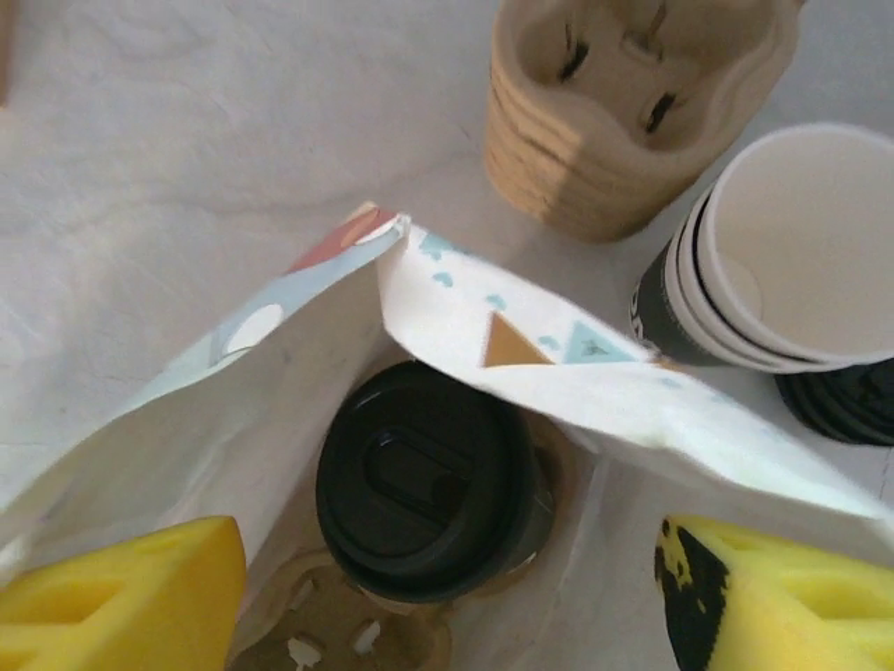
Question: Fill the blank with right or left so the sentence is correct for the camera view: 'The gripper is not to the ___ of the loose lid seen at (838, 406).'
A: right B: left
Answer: A

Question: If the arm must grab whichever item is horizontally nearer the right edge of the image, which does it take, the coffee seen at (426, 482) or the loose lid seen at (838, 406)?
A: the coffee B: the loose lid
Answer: B

